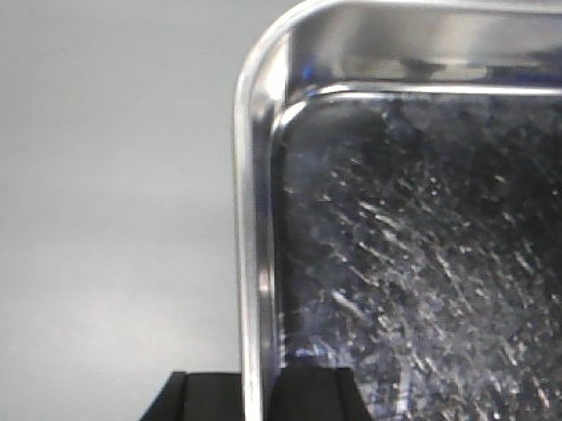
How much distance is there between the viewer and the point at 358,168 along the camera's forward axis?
0.206 m

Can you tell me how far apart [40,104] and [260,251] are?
3.860 ft

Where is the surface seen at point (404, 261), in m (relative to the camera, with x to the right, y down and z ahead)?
(0.037, 0.015, 0.199)

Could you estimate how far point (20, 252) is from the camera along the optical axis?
1254 millimetres

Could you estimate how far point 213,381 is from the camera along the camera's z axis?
0.109 metres

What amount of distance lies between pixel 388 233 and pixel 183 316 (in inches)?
42.75

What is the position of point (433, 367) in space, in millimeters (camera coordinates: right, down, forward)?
(43, 44, 186)

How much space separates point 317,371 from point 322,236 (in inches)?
3.30

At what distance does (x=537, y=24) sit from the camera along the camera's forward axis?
204 mm

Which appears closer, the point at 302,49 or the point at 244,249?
the point at 244,249

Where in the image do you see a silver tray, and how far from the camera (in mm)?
(464,277), 201 mm

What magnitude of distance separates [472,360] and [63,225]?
107.3cm

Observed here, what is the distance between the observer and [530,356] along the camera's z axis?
0.195 m

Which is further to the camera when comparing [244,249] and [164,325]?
[164,325]

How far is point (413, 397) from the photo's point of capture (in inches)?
7.07

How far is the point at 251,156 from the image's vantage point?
0.580ft

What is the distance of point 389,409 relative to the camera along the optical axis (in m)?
0.175

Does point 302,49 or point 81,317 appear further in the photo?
point 81,317
